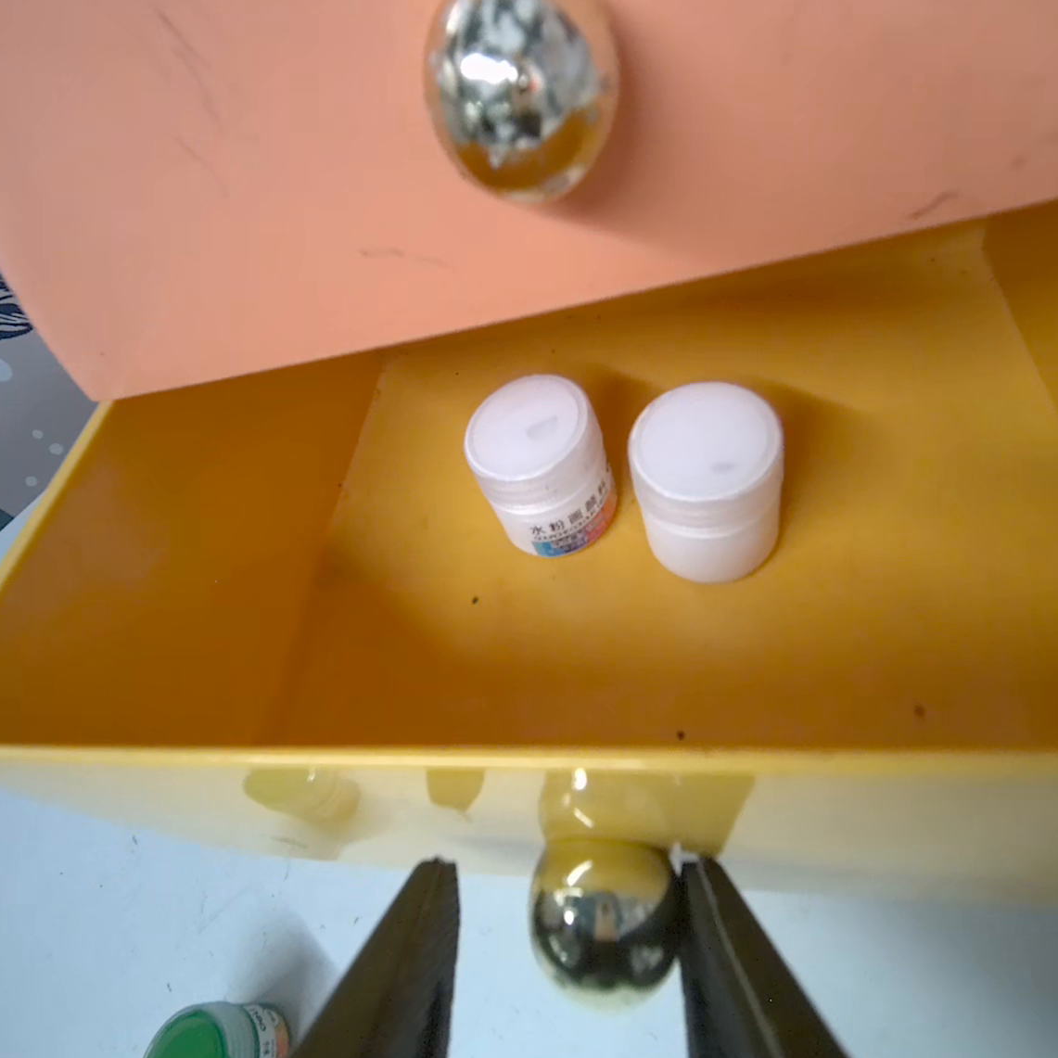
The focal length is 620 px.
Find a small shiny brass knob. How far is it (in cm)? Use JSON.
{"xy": [522, 56], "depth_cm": 6.4}
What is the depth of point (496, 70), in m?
0.064
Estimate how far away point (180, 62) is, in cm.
7.6
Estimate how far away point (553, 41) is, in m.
0.065
